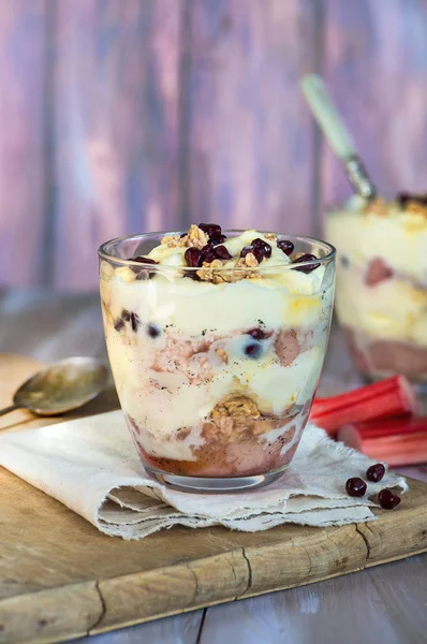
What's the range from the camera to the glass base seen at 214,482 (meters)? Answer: 0.556 metres.
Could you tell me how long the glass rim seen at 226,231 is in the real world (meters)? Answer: 0.084 metres.
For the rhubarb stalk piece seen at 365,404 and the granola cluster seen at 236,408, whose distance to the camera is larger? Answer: The rhubarb stalk piece.
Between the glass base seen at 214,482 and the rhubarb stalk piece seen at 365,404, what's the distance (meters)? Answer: 0.117 metres.
